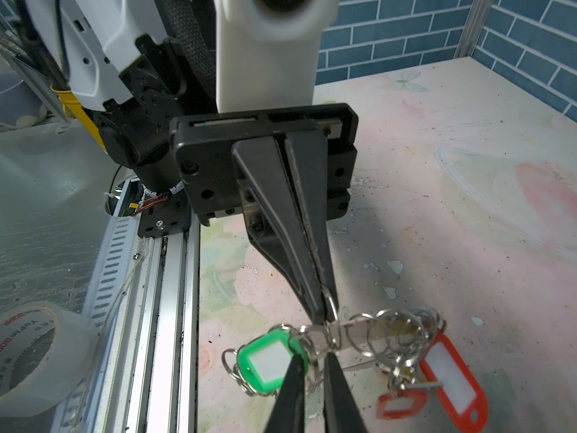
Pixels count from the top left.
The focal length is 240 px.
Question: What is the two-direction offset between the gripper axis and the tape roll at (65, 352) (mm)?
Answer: Go 237 mm left and 121 mm down.

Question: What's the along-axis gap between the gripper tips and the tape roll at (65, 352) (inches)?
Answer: Roughly 4.0 in.

